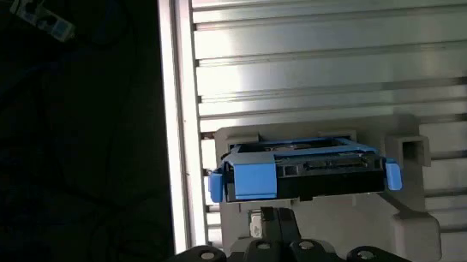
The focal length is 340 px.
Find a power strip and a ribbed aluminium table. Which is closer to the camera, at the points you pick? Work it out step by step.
Power strip: pixel (43, 19), depth ≈ 120.3 cm
Ribbed aluminium table: pixel (324, 12), depth ≈ 37.1 cm
Comparison: 37.1 < 120.3
Closer to the camera: ribbed aluminium table
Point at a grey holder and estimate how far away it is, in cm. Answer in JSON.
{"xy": [410, 227], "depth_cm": 22.0}
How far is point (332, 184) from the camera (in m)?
0.212
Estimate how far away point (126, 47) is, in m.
1.212
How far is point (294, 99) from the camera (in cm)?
36.9
